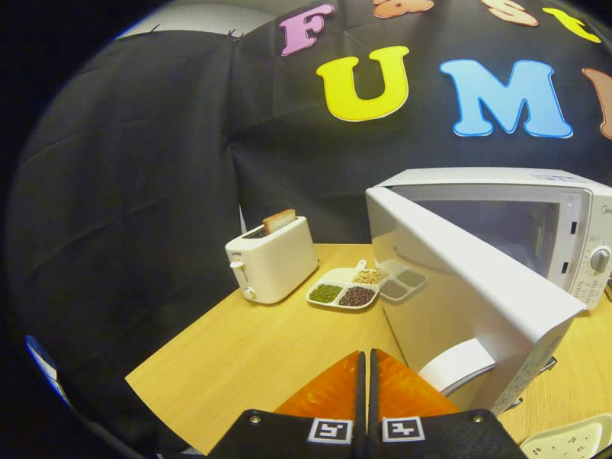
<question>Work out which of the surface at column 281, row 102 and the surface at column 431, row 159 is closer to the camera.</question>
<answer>The surface at column 431, row 159</answer>
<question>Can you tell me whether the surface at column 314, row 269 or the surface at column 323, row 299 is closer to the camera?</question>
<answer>The surface at column 323, row 299</answer>
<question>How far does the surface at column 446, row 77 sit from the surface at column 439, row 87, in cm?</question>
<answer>Approx. 4.8 cm</answer>
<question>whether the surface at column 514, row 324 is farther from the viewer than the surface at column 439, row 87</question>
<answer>No</answer>
